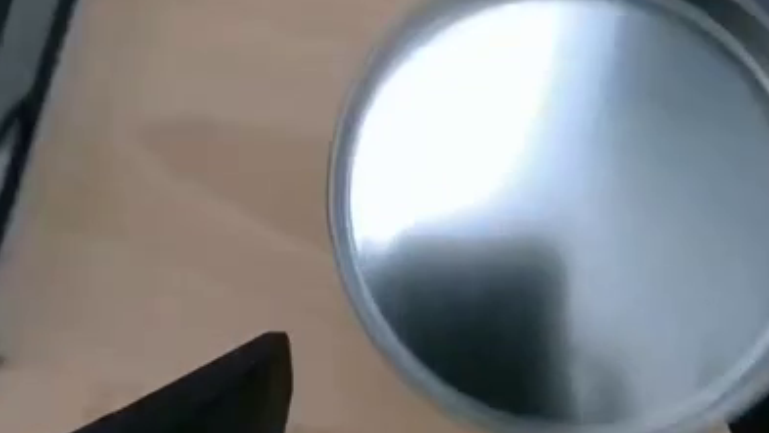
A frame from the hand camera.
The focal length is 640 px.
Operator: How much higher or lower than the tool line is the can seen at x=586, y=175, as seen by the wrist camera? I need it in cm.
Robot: Up 3.4 cm
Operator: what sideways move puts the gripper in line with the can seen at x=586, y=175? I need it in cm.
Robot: Right 0.8 cm
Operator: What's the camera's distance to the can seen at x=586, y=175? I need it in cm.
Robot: Approx. 8.8 cm
